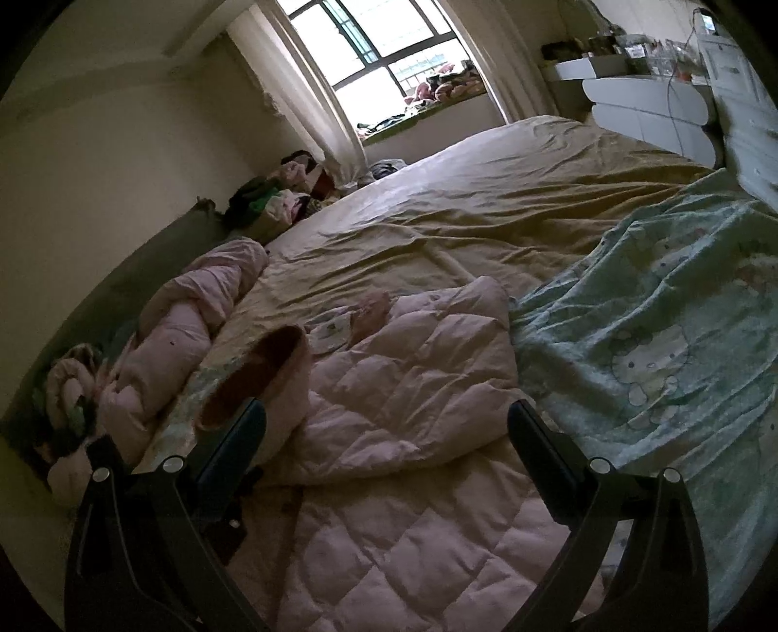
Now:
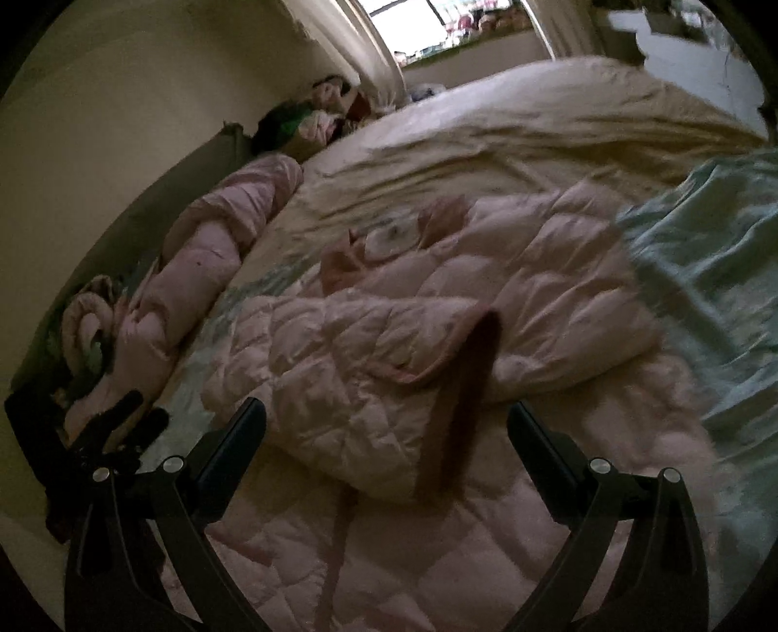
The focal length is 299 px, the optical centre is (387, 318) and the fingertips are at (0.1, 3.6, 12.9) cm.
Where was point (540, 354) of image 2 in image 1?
[418, 439]
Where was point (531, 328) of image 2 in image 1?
[414, 418]
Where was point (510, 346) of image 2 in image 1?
[399, 432]
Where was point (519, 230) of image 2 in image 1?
[416, 332]
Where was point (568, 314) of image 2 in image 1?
[443, 406]
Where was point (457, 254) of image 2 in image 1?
[369, 354]
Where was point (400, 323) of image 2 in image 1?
[322, 414]
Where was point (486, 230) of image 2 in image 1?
[392, 332]
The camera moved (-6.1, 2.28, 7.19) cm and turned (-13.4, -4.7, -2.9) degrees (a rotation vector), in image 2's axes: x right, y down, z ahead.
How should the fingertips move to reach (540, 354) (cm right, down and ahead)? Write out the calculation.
Same point in image 1: (418, 439)
Lens distortion: too large to triangulate
Depth ~ 18.1 cm
Right of the camera ~ 10.3 cm
Down from the camera ~ 2.4 cm
Offset = (right, down, depth) - fingertips = (10.3, 2.4, 18.1) - (0.1, 3.6, 12.9) = (10.2, -1.2, 5.2) cm
Between the fingers? no
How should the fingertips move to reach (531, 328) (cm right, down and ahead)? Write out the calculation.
Same point in image 1: (414, 418)
Lens distortion: too large to triangulate
Depth ~ 19.3 cm
Right of the camera ~ 10.1 cm
Down from the camera ~ 0.7 cm
Offset = (right, down, depth) - fingertips = (10.1, 0.7, 19.3) - (0.1, 3.6, 12.9) = (10.0, -2.9, 6.4) cm
Between the fingers? no
